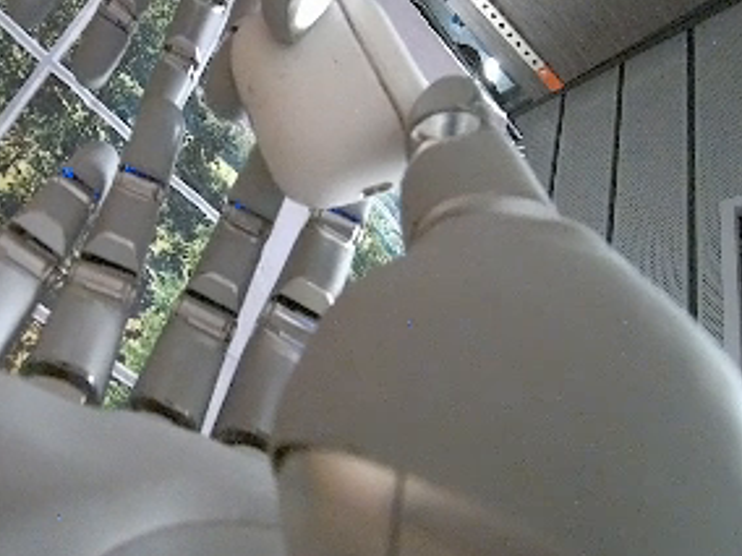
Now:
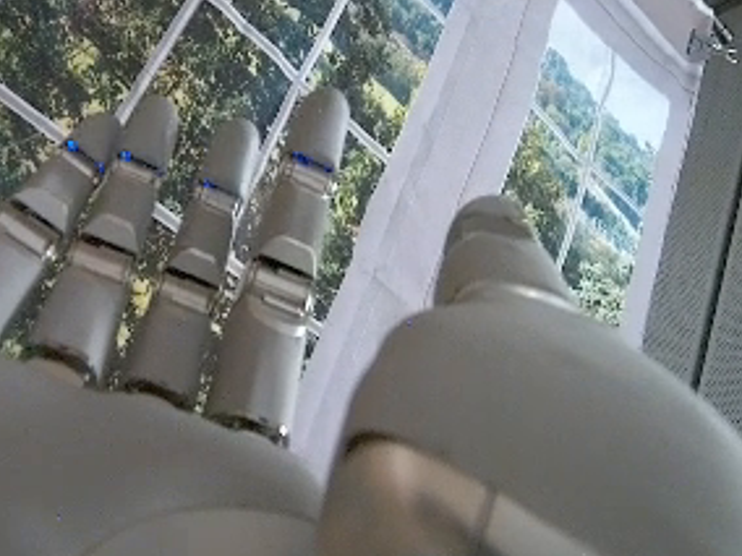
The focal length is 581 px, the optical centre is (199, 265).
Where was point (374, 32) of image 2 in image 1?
[221, 115]
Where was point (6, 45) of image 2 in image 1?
out of view
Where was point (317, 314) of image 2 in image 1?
hidden
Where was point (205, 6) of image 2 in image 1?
[52, 80]
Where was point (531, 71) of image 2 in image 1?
hidden
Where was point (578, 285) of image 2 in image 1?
hidden
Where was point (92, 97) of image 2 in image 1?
out of view
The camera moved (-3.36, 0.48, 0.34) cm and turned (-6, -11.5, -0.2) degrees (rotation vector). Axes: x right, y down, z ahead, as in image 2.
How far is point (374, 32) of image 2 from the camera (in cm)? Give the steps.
Match in image 1: (221, 115)
Lens distortion: small, but non-square pixels can throw off triangulation
Depth by eye: about 63.5 cm
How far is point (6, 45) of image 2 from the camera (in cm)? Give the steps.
Match in image 1: out of view, so can't triangulate
Depth by eye: about 47.2 cm
